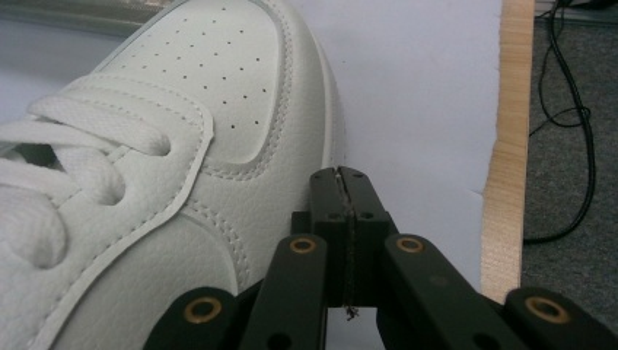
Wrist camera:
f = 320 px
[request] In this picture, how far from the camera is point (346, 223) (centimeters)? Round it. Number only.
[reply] 8
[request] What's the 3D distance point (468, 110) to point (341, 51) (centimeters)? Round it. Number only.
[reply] 7
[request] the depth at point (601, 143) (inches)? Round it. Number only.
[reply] 31
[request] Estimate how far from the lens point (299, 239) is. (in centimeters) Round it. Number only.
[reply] 7
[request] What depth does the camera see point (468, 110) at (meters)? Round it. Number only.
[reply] 0.15
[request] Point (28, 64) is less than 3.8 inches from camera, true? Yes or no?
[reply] No.
